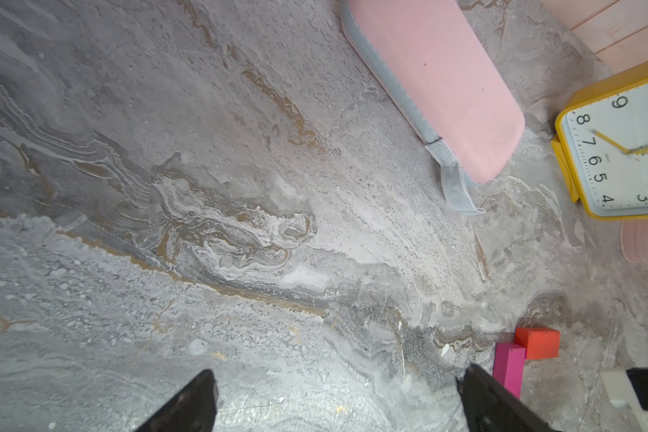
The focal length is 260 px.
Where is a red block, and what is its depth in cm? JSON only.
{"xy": [539, 340], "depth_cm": 28.3}
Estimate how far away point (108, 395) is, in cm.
14.7
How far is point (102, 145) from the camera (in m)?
0.14
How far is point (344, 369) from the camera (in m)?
0.21
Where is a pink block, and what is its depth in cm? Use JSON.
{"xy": [509, 352], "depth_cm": 26.4}
